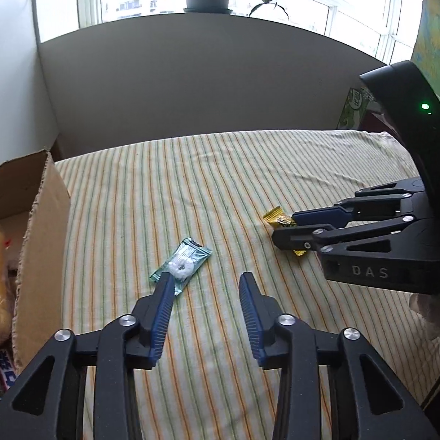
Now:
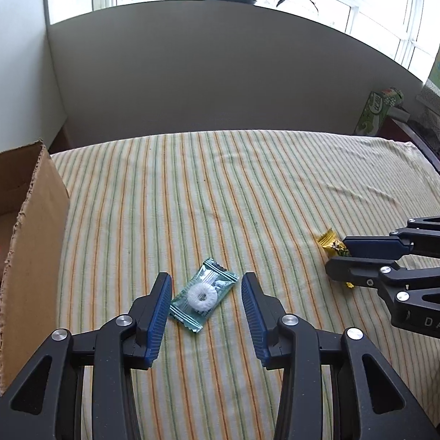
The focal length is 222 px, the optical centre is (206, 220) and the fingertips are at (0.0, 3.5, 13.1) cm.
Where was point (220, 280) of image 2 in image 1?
[197, 253]
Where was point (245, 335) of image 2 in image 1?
[220, 298]
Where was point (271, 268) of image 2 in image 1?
[241, 243]
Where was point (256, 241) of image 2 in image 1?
[227, 223]
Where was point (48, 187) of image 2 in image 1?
[54, 186]
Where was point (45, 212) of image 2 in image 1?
[52, 205]
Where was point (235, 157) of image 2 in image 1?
[210, 156]
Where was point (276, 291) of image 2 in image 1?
[246, 261]
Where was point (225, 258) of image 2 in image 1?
[201, 236]
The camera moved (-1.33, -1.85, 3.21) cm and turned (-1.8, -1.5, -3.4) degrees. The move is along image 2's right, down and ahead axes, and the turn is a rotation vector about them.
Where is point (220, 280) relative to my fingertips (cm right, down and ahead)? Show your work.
Same point in image 1: (197, 253)
Lens distortion: small
Corrected for the turn = (197, 253) rotated by (1.8, 1.5, 3.4) degrees = (201, 245)
Parallax in y = 245 - 280 = -35 px
Pixels from centre = 245 - 220 = 25 px
Depth = (focal length * move down - pixels from centre * move ahead) / parallax = (222 * (-1.85) - 25 * 3.21) / (-35) = (-410.7 - 80.25) / (-35) = -490.95 / (-35) = 14.0 cm
Right of the camera = (x - centre x) * depth / focal length = (220 - 206) * 14.0 / 222 = 0.9 cm
Down from the camera = (y - centre y) * depth / focal length = (280 - 220) * 14.0 / 222 = 3.8 cm
Offset = (right, down, depth) - fingertips = (0.9, 3.8, 14.0) - (0.0, 3.5, 13.1) = (0.9, 0.3, 0.9) cm
Between the fingers? maybe
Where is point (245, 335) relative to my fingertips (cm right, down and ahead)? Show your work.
Same point in image 1: (220, 298)
Lens distortion: too large to triangulate
Depth ≈ 11.8 cm
Right of the camera ≈ 2.3 cm
Down from the camera ≈ 6.8 cm
Offset = (right, down, depth) - fingertips = (2.3, 6.8, 11.8) - (0.0, 3.5, 13.1) = (2.3, 3.3, -1.3) cm
Between the fingers? no
